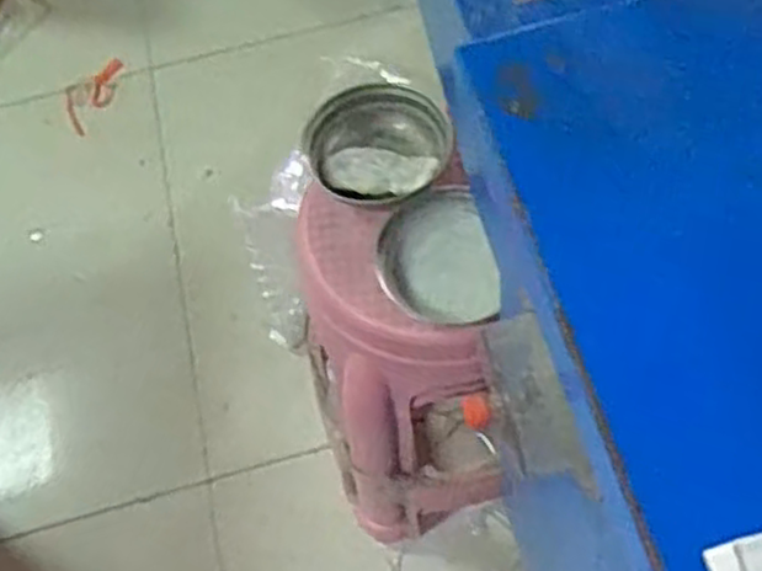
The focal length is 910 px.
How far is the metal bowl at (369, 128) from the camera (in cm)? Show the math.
Endpoints: (301, 144), (454, 144)
Actual size ≈ 16.3 cm
Apparent size = 454 - 301 = 153 px
Depth = focal length * actual size / apparent size = 910 * 16.3 / 153 = 96.9 cm
